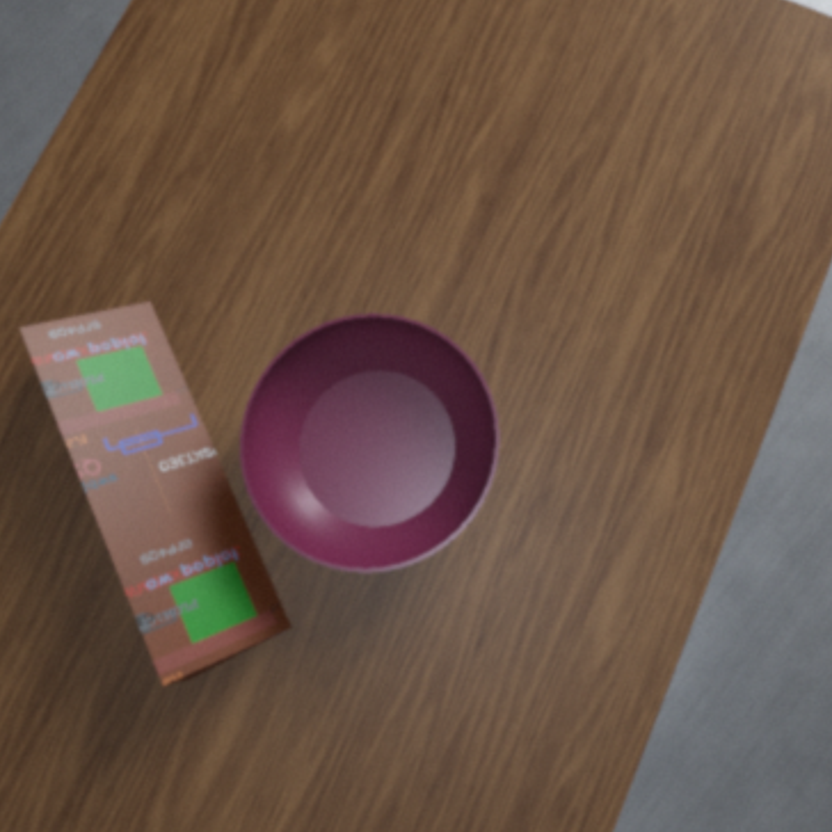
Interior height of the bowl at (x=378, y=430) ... 1.0 in
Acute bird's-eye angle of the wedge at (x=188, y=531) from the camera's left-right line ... 64°
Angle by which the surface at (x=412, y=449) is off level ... 0°
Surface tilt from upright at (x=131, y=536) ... 53°
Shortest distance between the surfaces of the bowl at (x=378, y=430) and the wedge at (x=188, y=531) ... 0.9 in
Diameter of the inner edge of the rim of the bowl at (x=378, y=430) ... 4.0 in
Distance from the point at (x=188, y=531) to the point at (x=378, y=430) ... 3.4 in
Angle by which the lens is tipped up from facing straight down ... 11°
